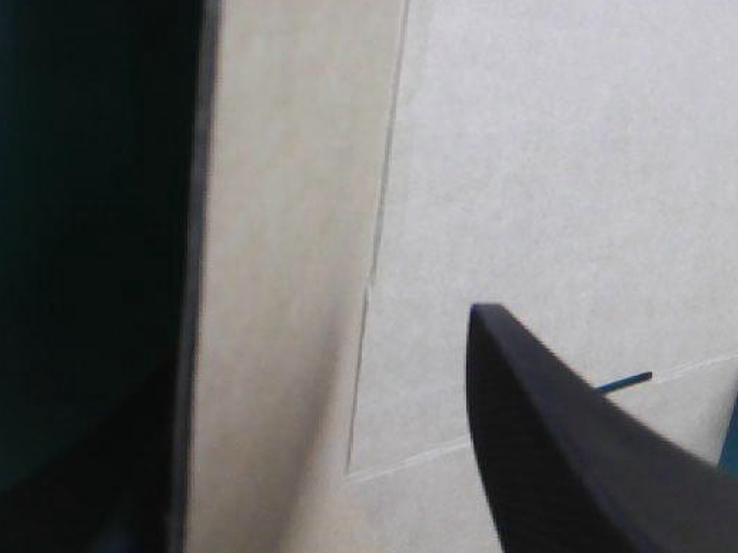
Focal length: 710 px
**how far left right up down to get on the board @ (579, 125)
Report lengths in m.**
right: 0.065 / up: 0.015

**What's the depth to the board @ (579, 125) (m)? Just the number.**
0.200

